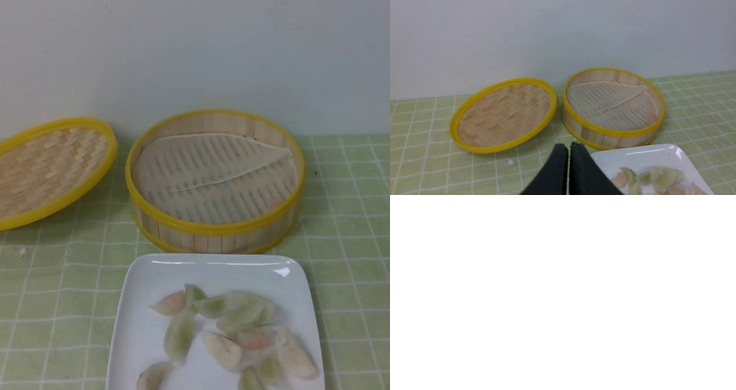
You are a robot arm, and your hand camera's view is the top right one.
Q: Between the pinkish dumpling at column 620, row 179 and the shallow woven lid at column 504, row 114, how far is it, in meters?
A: That's roughly 0.314 m.
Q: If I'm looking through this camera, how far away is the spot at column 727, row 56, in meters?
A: Roughly 0.826 m from the viewpoint.
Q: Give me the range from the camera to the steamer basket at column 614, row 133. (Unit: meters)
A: Depth: 0.522 m.
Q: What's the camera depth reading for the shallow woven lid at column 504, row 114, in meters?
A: Depth: 0.614 m.
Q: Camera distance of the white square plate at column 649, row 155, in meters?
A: Somewhere near 0.548 m.
